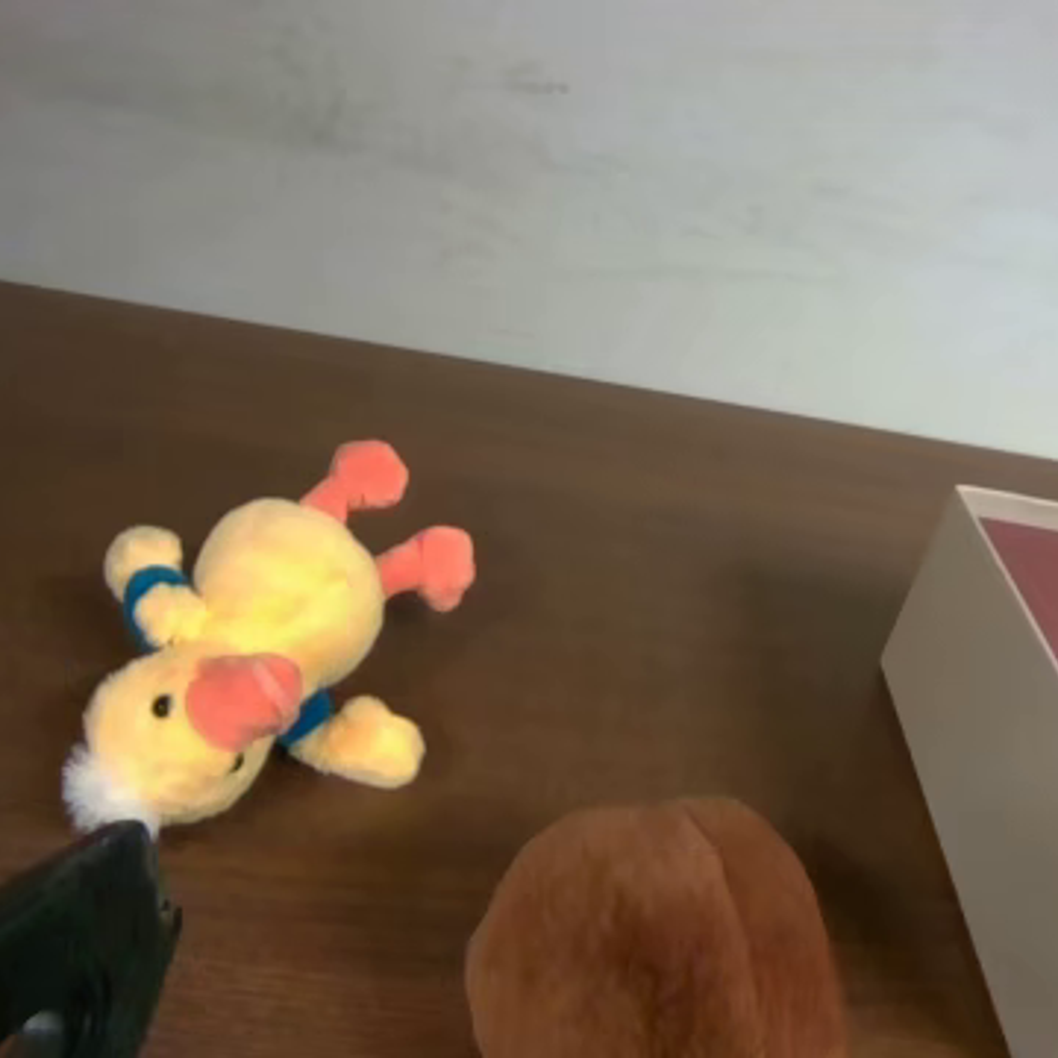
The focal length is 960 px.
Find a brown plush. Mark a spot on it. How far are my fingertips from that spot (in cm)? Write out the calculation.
Where the fingertips would meet: pixel (623, 869), depth ≈ 9.5 cm
Brown plush: pixel (650, 950), depth ≈ 18.9 cm
Forward = object depth - fingertip depth = 18.9 - 9.5 = 9.4 cm
Right of the fingertips ≈ 0.5 cm
Down from the fingertips ≈ 4.9 cm
Total distance = sqrt(forward^2 + right^2 + down^2) = sqrt(9.4^2 + 0.5^2 + 4.9^2) = 10.6 cm
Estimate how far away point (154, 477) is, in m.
0.43
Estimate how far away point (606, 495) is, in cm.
50.0
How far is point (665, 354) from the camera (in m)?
0.62
